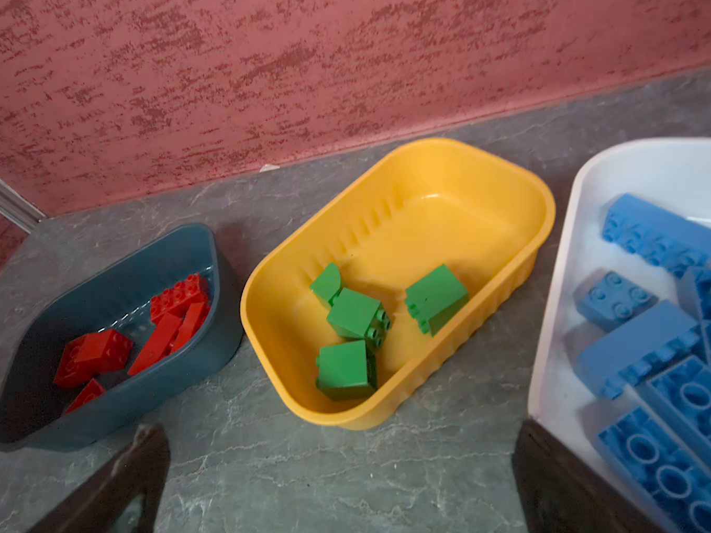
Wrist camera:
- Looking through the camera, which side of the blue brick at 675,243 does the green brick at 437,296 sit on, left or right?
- left
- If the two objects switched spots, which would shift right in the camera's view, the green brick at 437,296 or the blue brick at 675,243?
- the green brick
